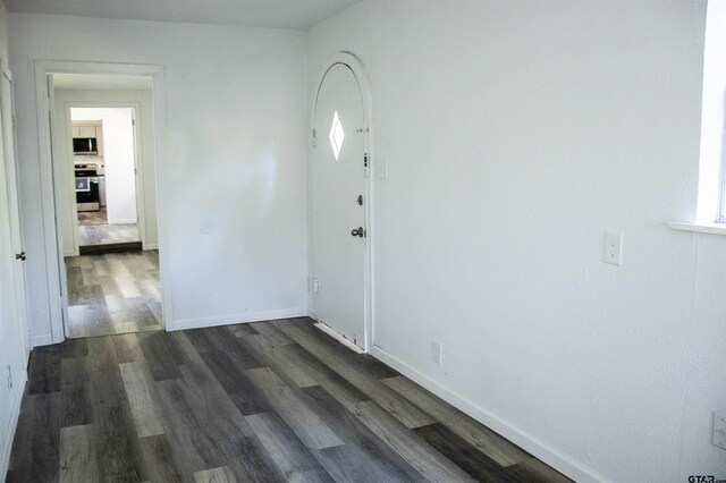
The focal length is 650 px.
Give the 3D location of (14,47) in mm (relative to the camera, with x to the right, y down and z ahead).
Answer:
(-2489, -1388, 4633)

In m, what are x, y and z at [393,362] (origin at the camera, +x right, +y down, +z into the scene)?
(0.20, 0.80, 4.28)

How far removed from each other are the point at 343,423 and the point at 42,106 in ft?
10.6

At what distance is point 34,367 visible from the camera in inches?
172

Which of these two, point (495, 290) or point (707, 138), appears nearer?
point (707, 138)

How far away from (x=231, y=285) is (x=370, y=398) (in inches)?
84.1

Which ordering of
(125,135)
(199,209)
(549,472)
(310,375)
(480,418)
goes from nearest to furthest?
(549,472) < (480,418) < (310,375) < (199,209) < (125,135)

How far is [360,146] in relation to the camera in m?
4.49

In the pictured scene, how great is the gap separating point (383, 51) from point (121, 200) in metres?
10.3

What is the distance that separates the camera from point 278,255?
559cm

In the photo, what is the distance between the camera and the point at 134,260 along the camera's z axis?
29.8ft

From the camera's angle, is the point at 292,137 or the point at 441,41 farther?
the point at 292,137

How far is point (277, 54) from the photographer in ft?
17.6

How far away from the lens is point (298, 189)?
18.3 ft

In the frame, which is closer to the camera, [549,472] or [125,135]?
[549,472]

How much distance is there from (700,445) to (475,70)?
6.43ft

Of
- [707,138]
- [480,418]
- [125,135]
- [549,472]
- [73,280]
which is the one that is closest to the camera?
[707,138]

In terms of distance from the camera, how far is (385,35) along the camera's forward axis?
13.6 ft

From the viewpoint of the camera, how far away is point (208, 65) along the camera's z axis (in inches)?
204

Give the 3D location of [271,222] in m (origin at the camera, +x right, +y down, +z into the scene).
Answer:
(-0.78, -0.16, 5.54)

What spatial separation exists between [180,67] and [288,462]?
3352 mm

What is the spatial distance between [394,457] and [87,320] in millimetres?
3702

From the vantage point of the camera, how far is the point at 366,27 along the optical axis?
14.3 ft
